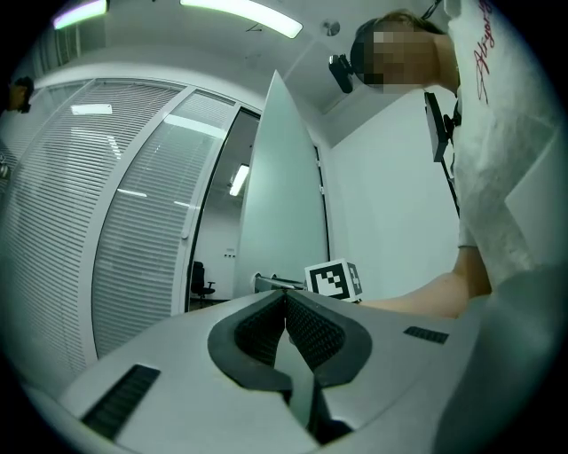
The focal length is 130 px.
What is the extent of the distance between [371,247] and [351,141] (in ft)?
3.868

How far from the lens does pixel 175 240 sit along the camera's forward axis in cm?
47.1

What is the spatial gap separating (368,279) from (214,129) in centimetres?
151.3

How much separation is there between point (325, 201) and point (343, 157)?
2.254 ft

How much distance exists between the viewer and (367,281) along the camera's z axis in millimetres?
869

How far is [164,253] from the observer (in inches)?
17.17

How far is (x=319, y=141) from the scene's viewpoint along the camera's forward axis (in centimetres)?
138.1

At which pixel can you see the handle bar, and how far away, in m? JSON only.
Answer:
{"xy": [272, 282], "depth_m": 0.245}

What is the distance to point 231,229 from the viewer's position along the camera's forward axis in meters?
0.631

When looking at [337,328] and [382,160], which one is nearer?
[337,328]

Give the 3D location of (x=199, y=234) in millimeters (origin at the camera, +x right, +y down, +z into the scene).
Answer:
(-376, 38, 536)

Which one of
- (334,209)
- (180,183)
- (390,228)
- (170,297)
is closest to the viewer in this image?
(170,297)

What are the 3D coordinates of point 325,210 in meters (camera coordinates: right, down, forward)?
(0.334, -0.125, 1.053)

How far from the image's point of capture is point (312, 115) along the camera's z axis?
62.32 inches

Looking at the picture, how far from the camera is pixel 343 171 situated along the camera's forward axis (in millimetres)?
1289

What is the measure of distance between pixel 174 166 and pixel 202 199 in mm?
245

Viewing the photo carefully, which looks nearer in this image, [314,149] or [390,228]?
[390,228]

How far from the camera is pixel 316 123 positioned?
153.1 centimetres
